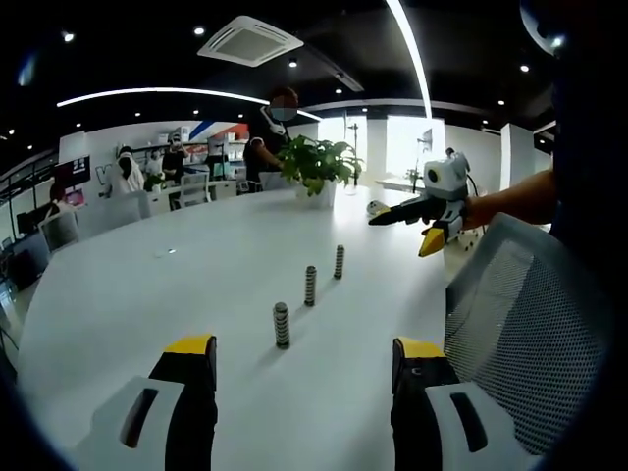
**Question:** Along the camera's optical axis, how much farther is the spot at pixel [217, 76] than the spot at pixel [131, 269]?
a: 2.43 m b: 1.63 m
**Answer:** a

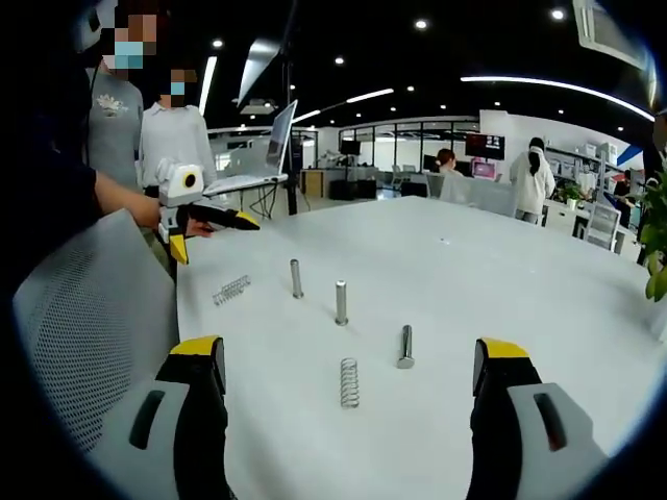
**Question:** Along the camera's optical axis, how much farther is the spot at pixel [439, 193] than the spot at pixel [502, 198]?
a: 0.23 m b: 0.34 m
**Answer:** b

